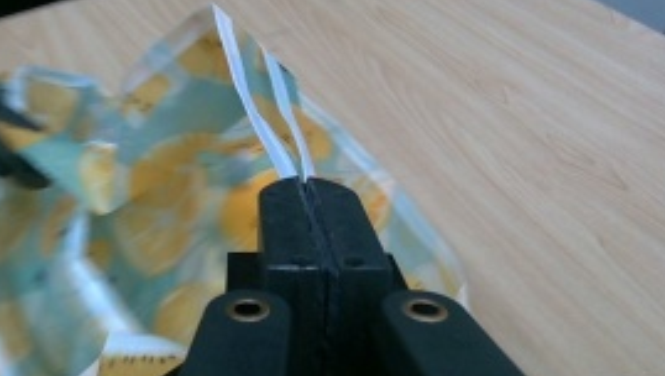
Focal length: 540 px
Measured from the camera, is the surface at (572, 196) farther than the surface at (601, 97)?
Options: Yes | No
No
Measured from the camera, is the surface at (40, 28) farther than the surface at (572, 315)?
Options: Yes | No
Yes
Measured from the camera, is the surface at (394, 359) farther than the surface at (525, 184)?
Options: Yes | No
No
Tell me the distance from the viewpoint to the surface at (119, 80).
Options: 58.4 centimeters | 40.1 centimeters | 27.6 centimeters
40.1 centimeters
